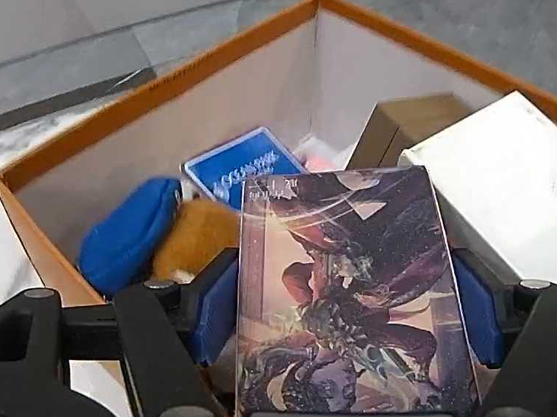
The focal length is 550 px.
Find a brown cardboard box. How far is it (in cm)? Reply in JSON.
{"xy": [399, 123], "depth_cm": 25.6}
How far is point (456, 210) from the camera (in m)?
0.17
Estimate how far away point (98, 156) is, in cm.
22.7
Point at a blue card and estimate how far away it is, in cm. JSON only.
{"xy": [222, 170], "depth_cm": 23.3}
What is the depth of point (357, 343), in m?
0.12
